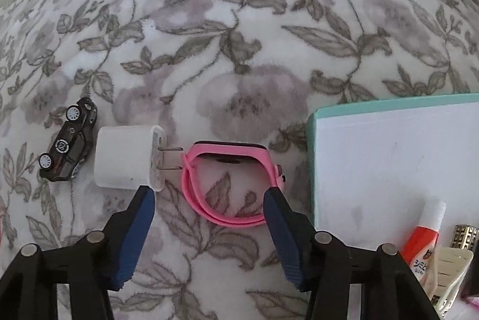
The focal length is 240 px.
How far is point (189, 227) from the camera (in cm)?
14.3
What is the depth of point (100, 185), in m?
0.141
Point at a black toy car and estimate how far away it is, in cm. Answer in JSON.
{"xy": [70, 141], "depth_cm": 15.2}
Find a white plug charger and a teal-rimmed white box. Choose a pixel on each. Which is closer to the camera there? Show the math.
White plug charger: at (125, 159), depth ~ 13.9 cm
Teal-rimmed white box: at (397, 101), depth ~ 10.7 cm
Comparison: 10.7 < 13.9
Closer to the camera: teal-rimmed white box
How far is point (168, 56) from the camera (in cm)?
18.5
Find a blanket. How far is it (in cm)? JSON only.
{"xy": [241, 29], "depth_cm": 17.7}
